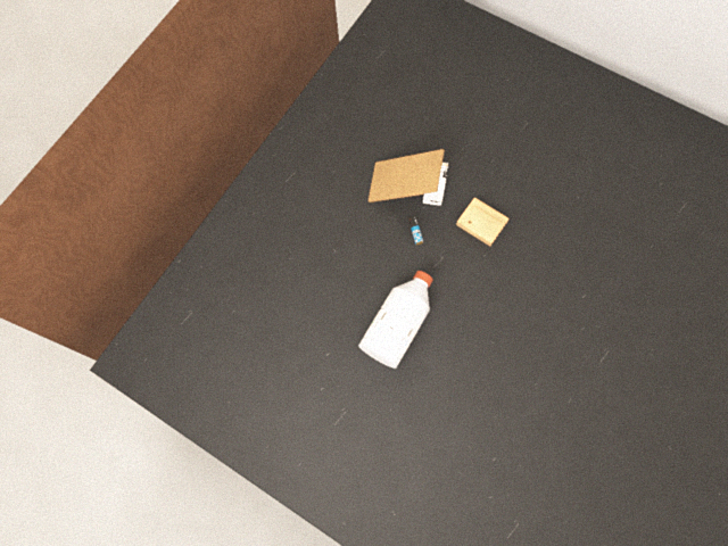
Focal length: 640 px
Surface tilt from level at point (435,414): 0°
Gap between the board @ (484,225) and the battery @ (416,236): 6.6 cm
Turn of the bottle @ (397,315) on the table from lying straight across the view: 59°
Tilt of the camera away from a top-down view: 19°
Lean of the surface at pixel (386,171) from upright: 55°
